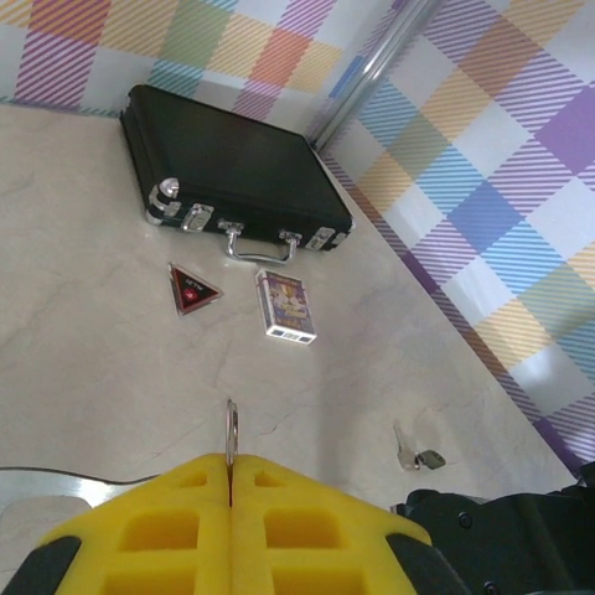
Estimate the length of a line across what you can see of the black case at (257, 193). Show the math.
Real size ≈ 31.3 cm
Edge pixels: (129, 152), (353, 225)
Size in pixels = √((353 − 129)² + (225 − 152)²) = 236 px
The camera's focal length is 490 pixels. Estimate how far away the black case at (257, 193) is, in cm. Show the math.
Depth = focal length × real size / size in pixels = 490 × 31.3 / 236 = 65.0 cm
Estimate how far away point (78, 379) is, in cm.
40.1
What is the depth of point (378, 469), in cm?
50.4
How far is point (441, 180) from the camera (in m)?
0.847
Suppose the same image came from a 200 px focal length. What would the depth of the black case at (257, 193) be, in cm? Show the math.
Depth = focal length × real size / size in pixels = 200 × 31.3 / 236 = 26.5 cm
